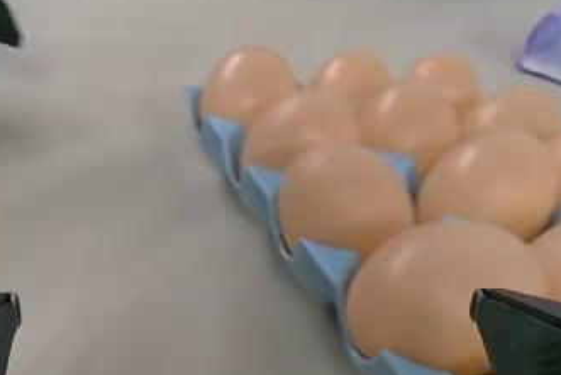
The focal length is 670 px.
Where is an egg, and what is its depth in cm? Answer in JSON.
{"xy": [499, 177], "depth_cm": 22.2}
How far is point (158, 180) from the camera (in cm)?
29.2
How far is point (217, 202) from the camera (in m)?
0.281
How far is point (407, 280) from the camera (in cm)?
17.4
